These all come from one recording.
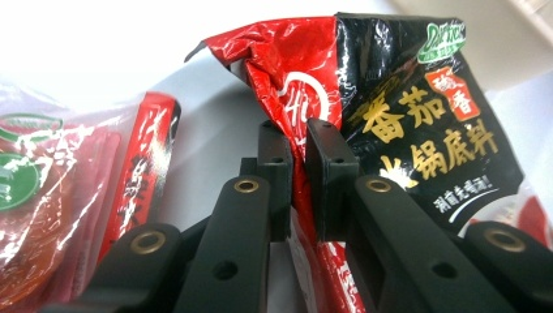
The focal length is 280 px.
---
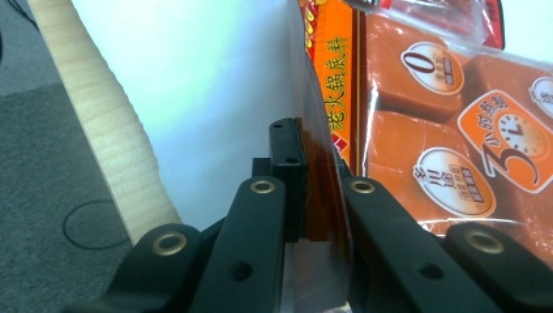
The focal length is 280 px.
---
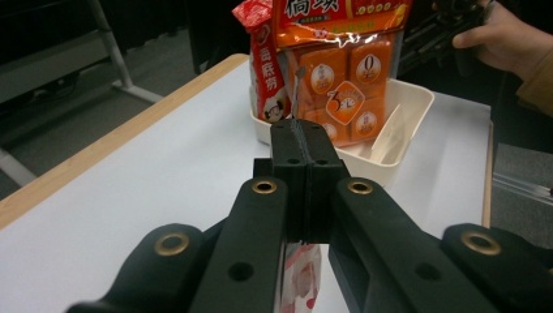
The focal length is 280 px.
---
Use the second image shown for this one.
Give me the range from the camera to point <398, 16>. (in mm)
188
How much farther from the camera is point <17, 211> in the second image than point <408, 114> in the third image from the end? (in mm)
543
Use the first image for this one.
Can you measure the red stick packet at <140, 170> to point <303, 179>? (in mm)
56
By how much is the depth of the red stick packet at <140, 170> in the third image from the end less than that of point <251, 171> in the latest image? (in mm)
312
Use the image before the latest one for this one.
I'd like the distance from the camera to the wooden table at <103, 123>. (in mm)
135
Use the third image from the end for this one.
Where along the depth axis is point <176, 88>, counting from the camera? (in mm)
126
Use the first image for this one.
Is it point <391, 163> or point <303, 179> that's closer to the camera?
point <303, 179>
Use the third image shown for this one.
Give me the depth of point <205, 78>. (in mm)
641
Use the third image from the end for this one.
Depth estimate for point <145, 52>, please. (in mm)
127
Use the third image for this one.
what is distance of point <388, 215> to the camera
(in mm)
65
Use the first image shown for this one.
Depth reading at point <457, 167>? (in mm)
129
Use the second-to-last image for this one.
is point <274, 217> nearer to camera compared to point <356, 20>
yes
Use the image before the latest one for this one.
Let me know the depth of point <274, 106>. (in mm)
138
